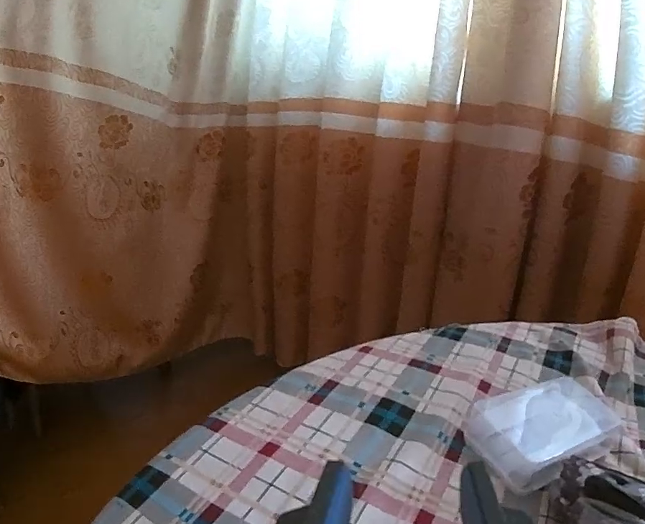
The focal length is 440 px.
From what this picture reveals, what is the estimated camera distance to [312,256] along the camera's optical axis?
3.134ft

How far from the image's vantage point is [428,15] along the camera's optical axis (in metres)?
0.643

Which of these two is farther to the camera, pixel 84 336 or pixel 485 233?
pixel 84 336

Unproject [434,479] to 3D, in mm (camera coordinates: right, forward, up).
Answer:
(51, 182, -101)

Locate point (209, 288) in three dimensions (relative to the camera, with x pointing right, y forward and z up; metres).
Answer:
(-0.314, 1.193, -0.063)

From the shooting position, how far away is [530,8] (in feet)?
1.554

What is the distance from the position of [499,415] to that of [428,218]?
53.2 cm

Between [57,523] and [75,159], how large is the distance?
777mm

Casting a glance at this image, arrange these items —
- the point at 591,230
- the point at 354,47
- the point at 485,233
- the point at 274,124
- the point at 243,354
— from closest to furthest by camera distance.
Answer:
the point at 591,230 < the point at 485,233 < the point at 354,47 < the point at 274,124 < the point at 243,354

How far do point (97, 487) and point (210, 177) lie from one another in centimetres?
80.6

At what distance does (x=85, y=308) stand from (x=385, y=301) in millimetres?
657

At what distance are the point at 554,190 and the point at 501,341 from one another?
349 mm

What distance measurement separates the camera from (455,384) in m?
0.246

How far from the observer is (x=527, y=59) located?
0.496 meters

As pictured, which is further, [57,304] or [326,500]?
[57,304]

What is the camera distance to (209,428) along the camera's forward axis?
21.0 centimetres

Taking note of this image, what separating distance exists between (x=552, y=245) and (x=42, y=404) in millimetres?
1360

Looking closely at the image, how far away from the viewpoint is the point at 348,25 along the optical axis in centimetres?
77.3

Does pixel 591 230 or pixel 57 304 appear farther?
pixel 57 304

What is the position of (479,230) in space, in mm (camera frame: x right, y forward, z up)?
(223, 609, 51)

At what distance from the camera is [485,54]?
1.843 ft

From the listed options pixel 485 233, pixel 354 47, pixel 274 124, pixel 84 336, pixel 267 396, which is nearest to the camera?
pixel 267 396

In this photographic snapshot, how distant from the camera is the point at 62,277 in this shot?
2.712 feet
